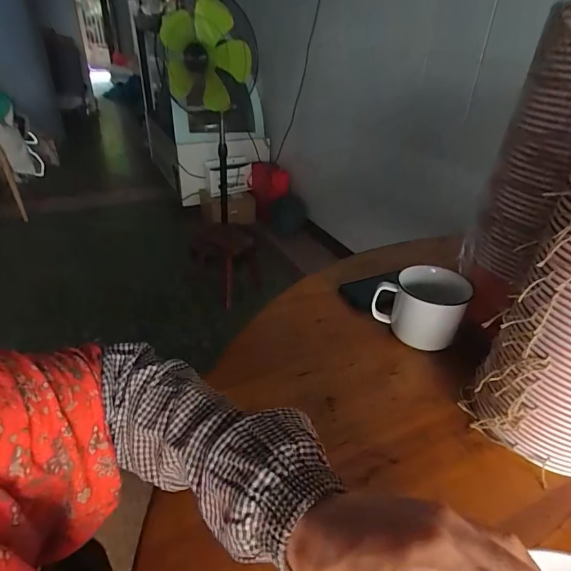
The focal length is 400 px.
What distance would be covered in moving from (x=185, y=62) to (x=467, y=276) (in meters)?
1.417

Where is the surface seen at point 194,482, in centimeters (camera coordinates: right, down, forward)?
(-6.0, 13.0, 26.3)

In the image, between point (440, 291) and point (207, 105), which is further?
point (207, 105)

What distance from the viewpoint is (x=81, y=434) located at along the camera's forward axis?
29.0 centimetres

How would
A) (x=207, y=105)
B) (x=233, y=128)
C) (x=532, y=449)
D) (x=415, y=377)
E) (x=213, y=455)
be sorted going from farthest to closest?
(x=233, y=128), (x=207, y=105), (x=415, y=377), (x=532, y=449), (x=213, y=455)

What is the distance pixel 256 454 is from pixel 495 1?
60.55 inches

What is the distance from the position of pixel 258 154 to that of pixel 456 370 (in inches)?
94.52

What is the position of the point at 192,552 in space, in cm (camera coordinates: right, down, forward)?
(-8.2, 23.8, 35.5)

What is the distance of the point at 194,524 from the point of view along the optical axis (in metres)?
0.368

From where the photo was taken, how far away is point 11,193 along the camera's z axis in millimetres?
2346

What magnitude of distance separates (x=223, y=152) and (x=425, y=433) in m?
1.903

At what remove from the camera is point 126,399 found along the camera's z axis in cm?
31.3

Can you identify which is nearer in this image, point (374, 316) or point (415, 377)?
point (415, 377)

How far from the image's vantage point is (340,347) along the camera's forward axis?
0.591 meters

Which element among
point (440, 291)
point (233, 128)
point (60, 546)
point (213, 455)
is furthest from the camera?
point (233, 128)

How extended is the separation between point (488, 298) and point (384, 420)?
0.249m

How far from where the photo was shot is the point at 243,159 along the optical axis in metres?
2.820

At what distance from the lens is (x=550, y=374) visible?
0.405 m

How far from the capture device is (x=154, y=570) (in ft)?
1.118

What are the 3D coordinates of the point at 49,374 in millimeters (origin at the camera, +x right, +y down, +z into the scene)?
(-166, 62, 280)

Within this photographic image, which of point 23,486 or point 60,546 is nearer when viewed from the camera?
point 23,486

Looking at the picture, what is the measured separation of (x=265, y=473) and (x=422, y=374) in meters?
0.401

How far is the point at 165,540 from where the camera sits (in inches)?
14.03
